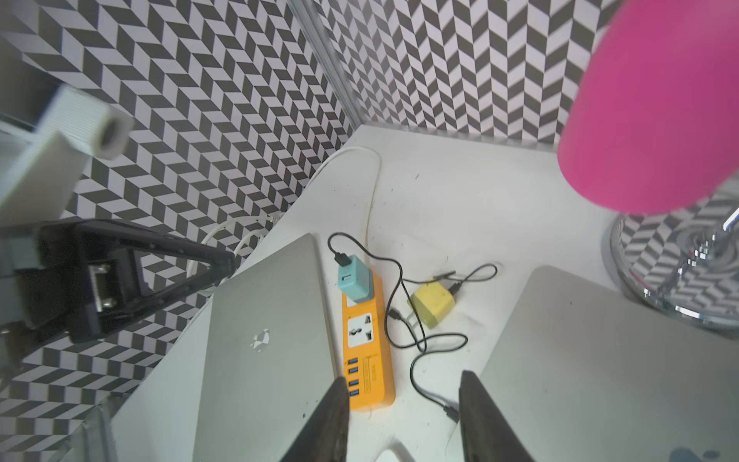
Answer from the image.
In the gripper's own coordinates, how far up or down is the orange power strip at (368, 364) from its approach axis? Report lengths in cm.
It's 15.9 cm down in the gripper's frame.
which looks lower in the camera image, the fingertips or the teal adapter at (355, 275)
In the camera image, the fingertips appear lower than the teal adapter at (355, 275).
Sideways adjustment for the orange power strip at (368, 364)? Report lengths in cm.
About 1.2 cm left, I think.
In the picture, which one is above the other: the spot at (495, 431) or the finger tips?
In the picture, the finger tips are above the spot at (495, 431).
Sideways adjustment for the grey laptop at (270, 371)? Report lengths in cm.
About 14.5 cm left, I think.
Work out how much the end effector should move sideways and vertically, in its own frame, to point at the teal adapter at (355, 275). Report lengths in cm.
Move the gripper 2.8 cm left and 8.9 cm down.
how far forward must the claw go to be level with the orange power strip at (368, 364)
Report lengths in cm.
Approximately 13.7 cm.
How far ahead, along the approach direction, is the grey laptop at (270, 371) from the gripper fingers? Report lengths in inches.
6.8 in.
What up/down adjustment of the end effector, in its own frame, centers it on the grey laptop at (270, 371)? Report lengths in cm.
The TCP, moving up or down in the gripper frame to center on the grey laptop at (270, 371), needs to go 21.7 cm down.
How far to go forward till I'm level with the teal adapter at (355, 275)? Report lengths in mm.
196 mm from the fingertips.
